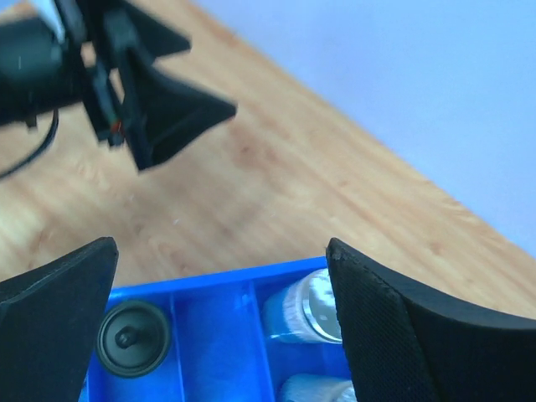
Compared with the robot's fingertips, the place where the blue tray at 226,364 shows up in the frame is lower.
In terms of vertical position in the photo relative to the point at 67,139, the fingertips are further down.
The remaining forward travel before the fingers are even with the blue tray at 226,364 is 0.035 metres.
